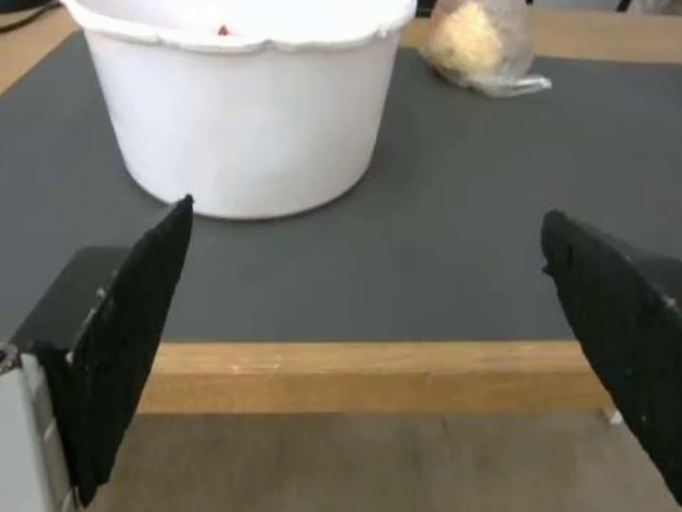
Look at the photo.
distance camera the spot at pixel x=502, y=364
22.7 cm
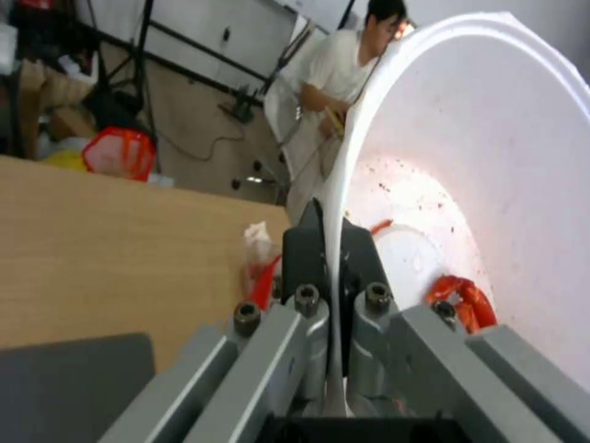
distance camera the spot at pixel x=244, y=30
282.8 cm
